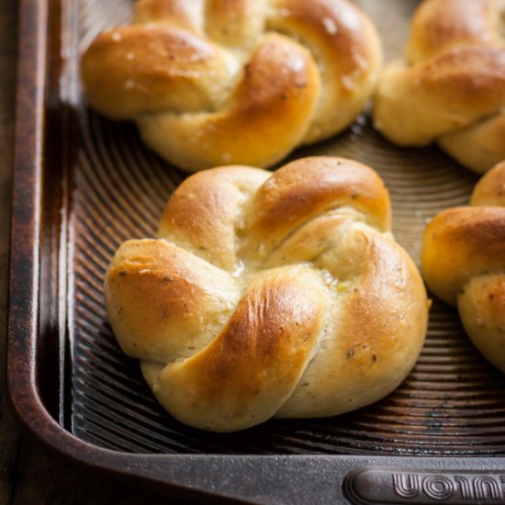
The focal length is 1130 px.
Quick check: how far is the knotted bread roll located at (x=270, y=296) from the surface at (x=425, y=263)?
Approx. 0.073 m.

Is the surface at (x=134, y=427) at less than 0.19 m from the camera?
No.

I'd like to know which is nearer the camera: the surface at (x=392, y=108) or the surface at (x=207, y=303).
The surface at (x=207, y=303).

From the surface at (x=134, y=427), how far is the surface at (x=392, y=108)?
Approx. 0.171 m.

